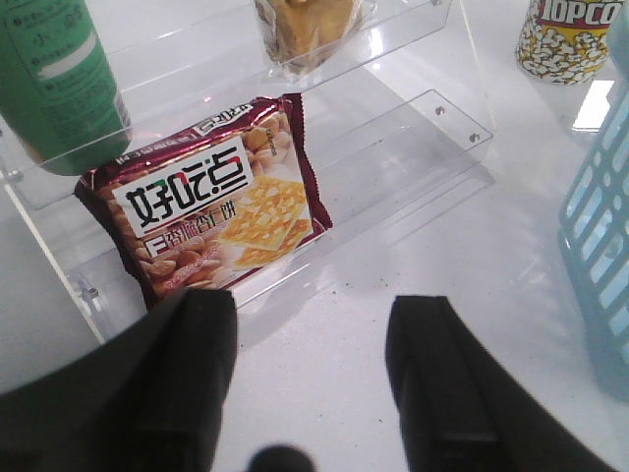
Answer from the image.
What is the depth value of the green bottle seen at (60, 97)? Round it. about 26 centimetres
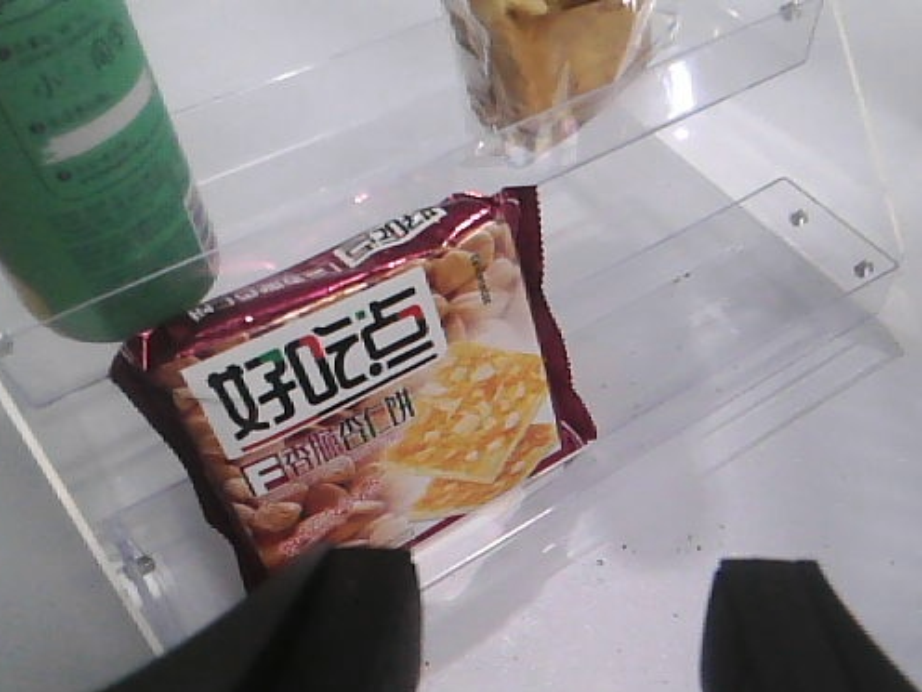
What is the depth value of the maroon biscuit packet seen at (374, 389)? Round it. about 30 centimetres
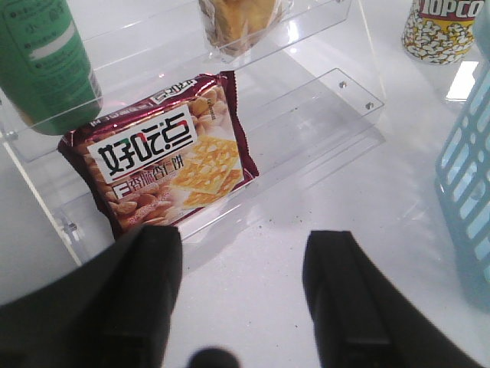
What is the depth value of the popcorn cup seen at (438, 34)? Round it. about 48 centimetres
